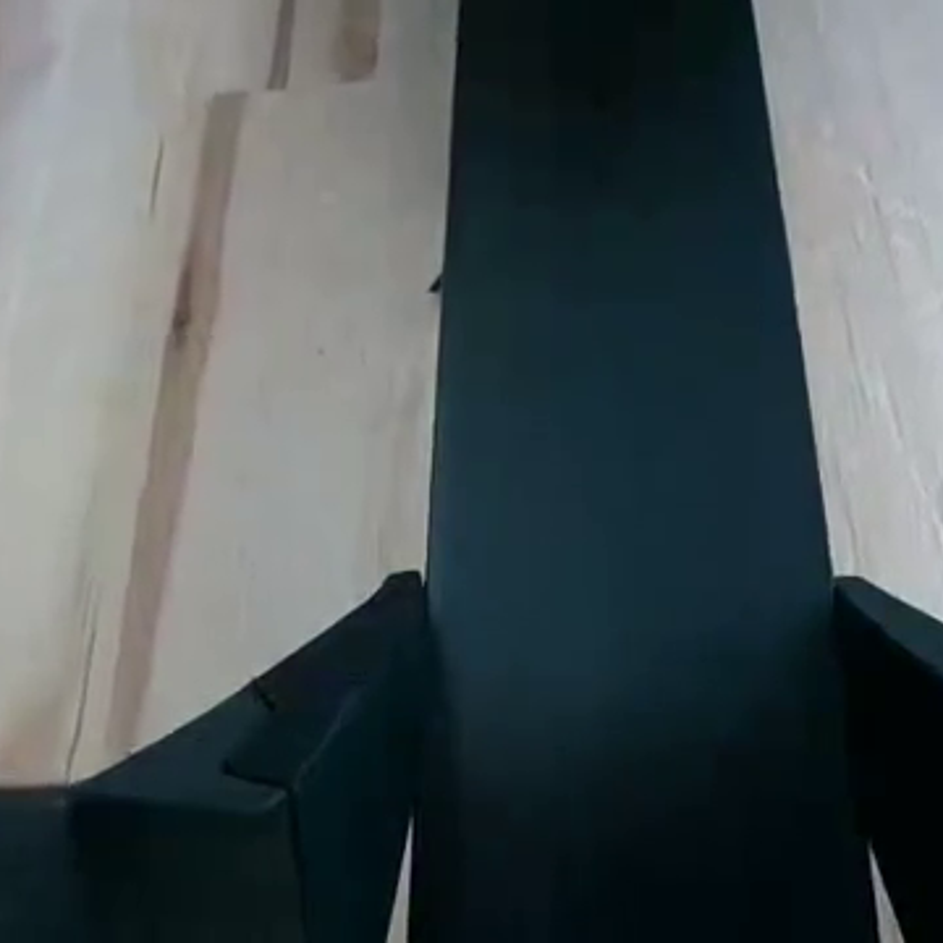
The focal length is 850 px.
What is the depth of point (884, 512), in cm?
15.2
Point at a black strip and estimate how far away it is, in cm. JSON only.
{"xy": [640, 815], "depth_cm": 8.4}
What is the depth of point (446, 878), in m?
0.082
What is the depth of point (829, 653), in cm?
9.4
